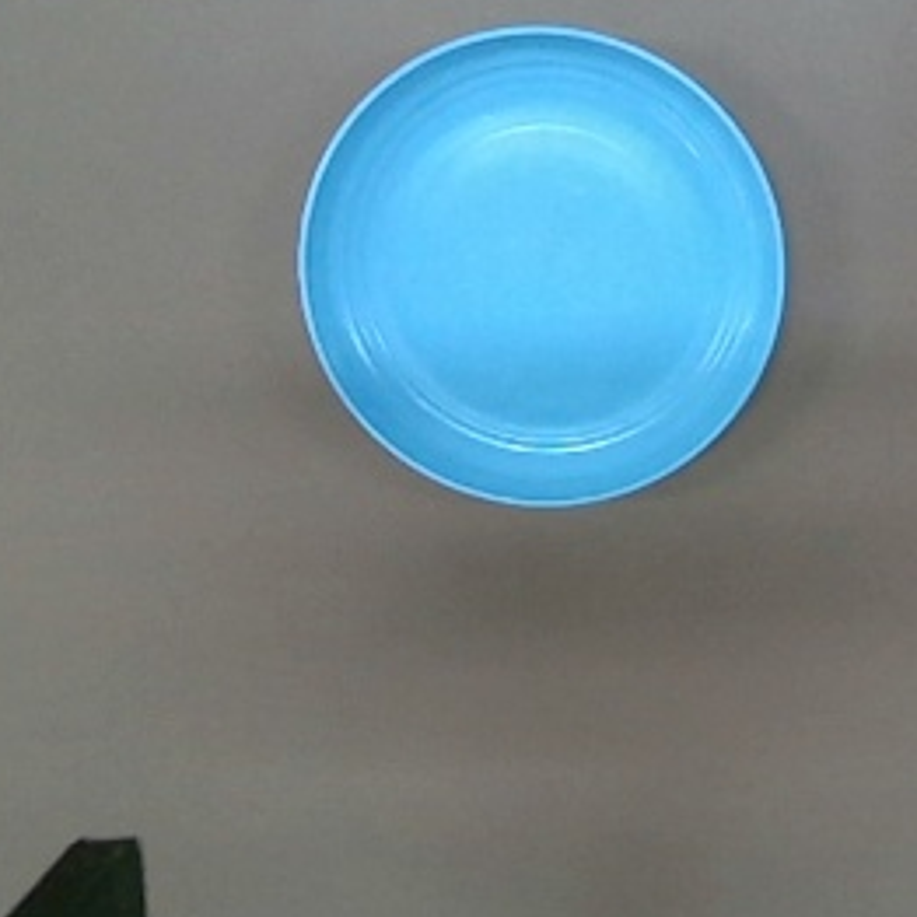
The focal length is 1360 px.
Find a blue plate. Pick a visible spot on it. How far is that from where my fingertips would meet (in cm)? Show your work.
Where the fingertips would meet: at (548, 867), depth ≈ 16.4 cm
Blue plate: at (540, 260), depth ≈ 56.2 cm
Forward = object depth - fingertip depth = 56.2 - 16.4 = 39.8 cm
Right of the fingertips ≈ -2.8 cm
Down from the fingertips ≈ -10.1 cm
Total distance = √(forward² + right² + down²) = √(39.8² + (-2.8)² + (-10.1)²) = 41.2 cm
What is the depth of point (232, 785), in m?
0.626
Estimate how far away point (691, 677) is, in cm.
61.2
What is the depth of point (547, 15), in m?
0.548
